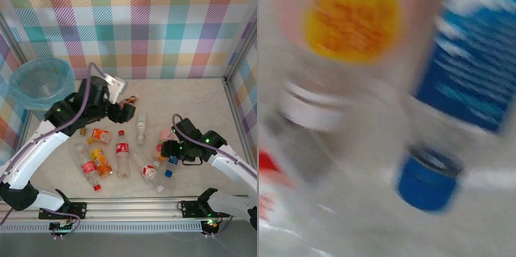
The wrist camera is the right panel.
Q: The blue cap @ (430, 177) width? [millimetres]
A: ~27 mm.
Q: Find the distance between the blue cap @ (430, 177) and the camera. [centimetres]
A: ~20.3 cm.
